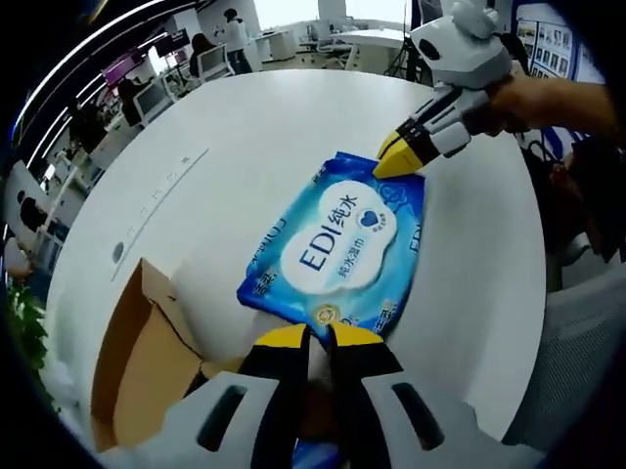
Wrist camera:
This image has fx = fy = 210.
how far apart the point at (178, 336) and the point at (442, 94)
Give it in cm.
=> 27.0 cm
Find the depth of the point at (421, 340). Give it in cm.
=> Somewhere near 14.3 cm.
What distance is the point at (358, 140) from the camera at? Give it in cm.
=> 27.3 cm or so.
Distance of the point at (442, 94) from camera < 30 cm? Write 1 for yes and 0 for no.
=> 1
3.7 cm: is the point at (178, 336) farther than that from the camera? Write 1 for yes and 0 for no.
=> 1
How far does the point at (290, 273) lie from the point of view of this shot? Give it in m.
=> Looks like 0.149 m.
